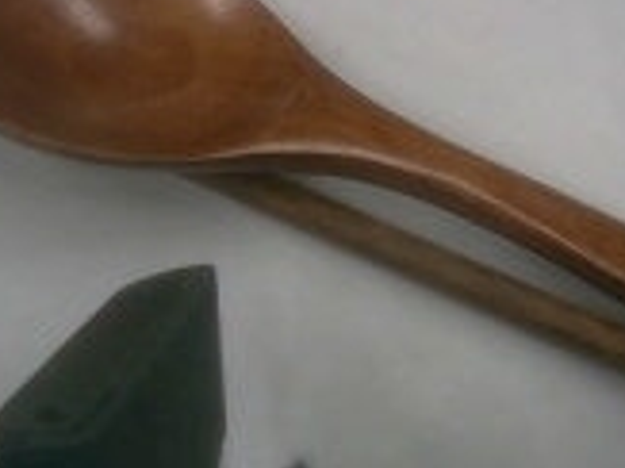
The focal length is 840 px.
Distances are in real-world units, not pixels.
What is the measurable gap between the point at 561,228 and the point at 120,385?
6.7cm

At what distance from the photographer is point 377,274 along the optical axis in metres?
0.124

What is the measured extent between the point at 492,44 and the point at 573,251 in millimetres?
37

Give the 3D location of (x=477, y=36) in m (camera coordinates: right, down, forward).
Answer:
(0.026, -0.031, 0.130)

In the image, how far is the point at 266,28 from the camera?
11.8 centimetres

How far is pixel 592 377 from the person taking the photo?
11.8 centimetres

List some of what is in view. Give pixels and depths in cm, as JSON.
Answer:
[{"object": "thin dark wooden chopstick", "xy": [450, 274], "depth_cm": 12.1}, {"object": "glossy brown wooden spoon", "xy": [182, 90], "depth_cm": 11.5}]

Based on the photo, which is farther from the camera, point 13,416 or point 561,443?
point 561,443

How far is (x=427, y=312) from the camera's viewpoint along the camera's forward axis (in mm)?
122

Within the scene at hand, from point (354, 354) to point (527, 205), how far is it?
0.033 m

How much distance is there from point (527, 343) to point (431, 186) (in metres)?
0.028

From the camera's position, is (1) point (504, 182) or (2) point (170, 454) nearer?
(2) point (170, 454)

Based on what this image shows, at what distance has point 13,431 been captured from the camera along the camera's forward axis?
67mm

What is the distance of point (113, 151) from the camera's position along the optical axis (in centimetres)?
11.2

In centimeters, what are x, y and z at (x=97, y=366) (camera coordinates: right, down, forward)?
(-1.9, 1.2, 7.6)

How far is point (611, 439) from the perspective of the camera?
117 mm

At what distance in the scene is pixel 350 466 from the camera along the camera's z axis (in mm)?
119

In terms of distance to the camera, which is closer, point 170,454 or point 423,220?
point 170,454
